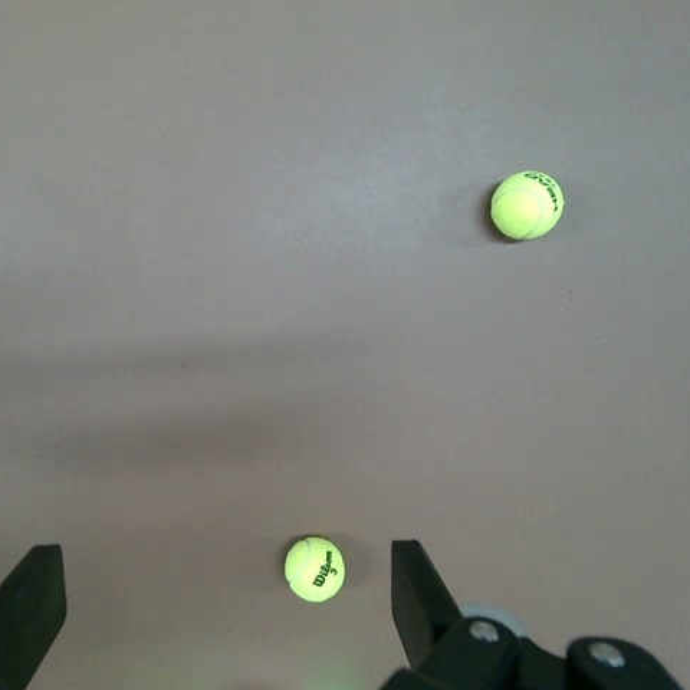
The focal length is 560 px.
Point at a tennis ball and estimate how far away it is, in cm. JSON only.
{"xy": [528, 201], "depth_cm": 53.4}
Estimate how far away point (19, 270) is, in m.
0.643
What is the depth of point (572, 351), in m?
0.613
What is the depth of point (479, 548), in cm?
65.8
